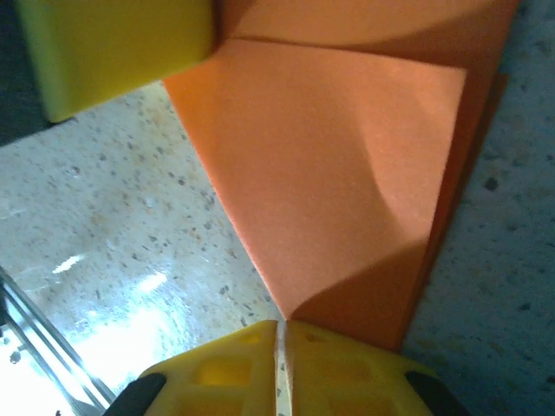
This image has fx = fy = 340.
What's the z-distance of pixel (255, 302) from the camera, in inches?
around 3.9in
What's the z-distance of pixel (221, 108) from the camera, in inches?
around 3.2in
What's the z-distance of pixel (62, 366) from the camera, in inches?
around 9.0in
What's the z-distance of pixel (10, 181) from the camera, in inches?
around 7.7in
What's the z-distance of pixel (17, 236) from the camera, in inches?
around 8.5in
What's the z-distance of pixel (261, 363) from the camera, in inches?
around 2.7in
